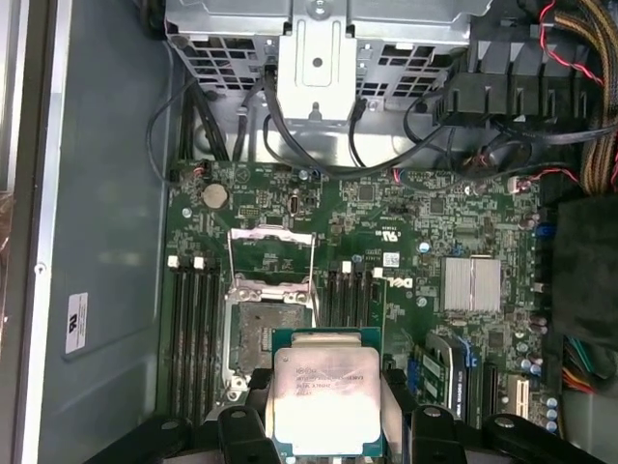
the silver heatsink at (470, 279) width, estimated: 5 cm
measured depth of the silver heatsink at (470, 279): 30 cm
